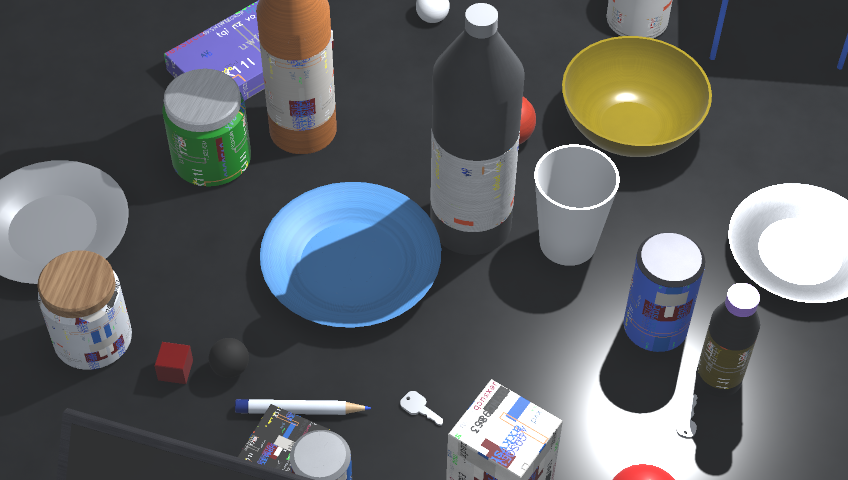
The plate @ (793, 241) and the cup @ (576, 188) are 0.8 feet apart.
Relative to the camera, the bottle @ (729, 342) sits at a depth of 4.7 feet.
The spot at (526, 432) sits 4.2 feet from the camera.
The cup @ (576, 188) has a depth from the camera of 5.3 feet.
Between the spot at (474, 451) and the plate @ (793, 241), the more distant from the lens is the plate @ (793, 241).
